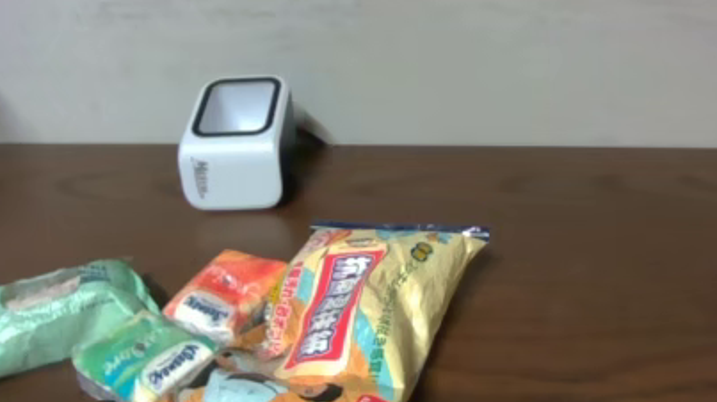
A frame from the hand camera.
(1) what is distance of pixel [171, 66] to the camera
Solution: Around 64.0 centimeters.
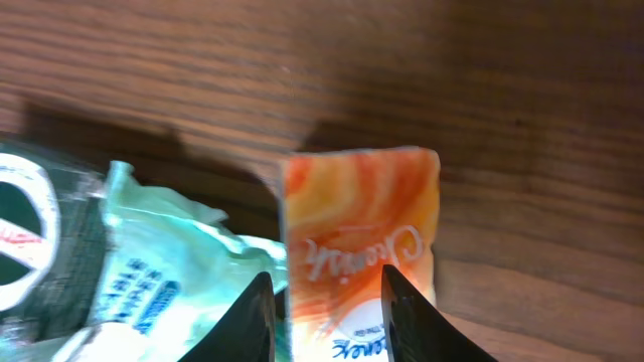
(2) what is distance of pixel [298, 65] to the camera
Solution: Around 13.1 centimeters.
